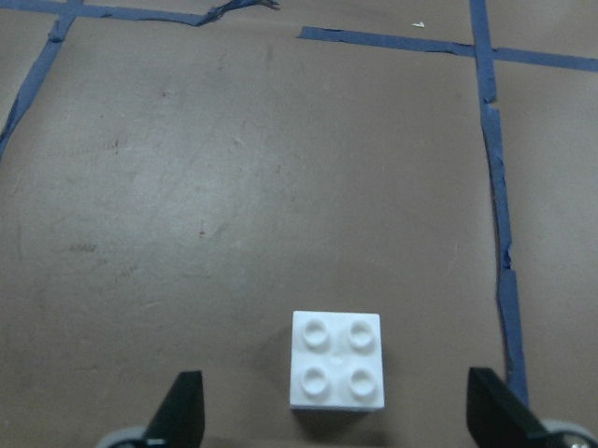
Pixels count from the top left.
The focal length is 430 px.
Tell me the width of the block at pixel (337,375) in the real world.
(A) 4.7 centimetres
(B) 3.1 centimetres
B
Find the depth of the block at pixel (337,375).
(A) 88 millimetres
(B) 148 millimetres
B
